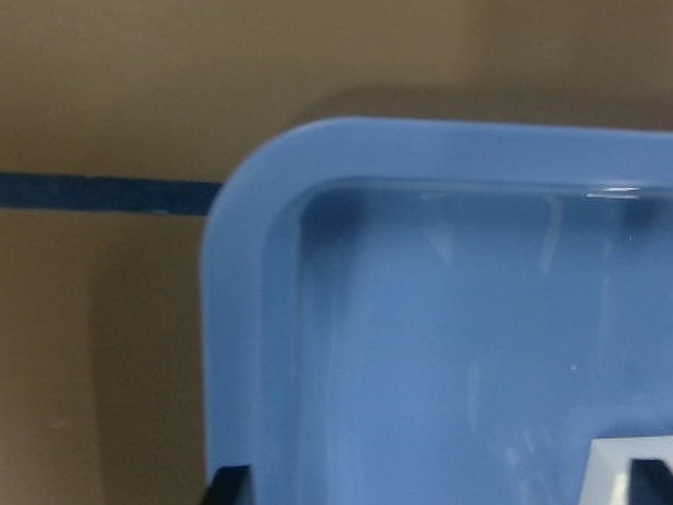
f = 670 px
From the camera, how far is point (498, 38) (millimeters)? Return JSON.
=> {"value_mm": 179}
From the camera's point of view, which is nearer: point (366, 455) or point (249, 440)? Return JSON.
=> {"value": "point (249, 440)"}
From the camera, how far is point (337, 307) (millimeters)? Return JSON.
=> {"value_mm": 204}
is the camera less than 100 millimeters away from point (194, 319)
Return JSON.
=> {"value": false}
